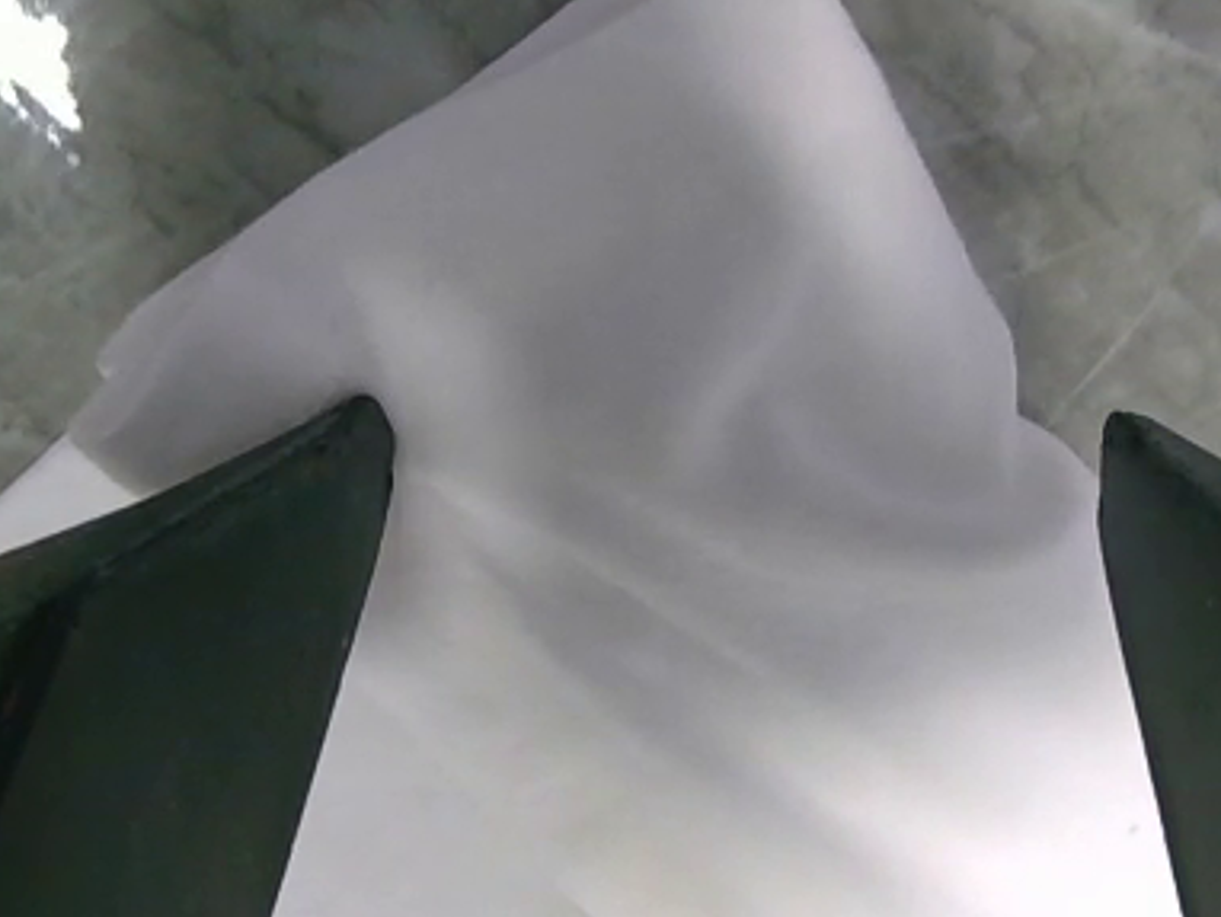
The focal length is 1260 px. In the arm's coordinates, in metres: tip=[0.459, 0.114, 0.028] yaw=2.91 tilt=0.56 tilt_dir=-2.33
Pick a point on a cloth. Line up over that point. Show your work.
Cloth: pixel (736, 726)
Where the gripper would land: (724, 414)
Offset right in the image ≈ 0.002 m
Offset up in the image ≈ -0.052 m
Image right, in the arm's axes = (cos(yaw), sin(yaw)) = (cos(2.91), sin(2.91)) = (-0.973, 0.230)
Image up, in the arm's axes = (-sin(yaw), cos(yaw)) = (-0.230, -0.973)
Move = offset right × image right + offset up × image up = 0.002 × (-0.973, 0.230) + (-0.052) × (-0.230, -0.973) = (0.010, 0.051) m
New position = tip + move = (0.459, 0.114) + (0.010, 0.051) = (0.469, 0.165) m
Length of the move = √(0.010² + 0.051²) = 0.052 m
Lined up before moving (within 0.02 m)? 0.052 ≥ 0.02, so no
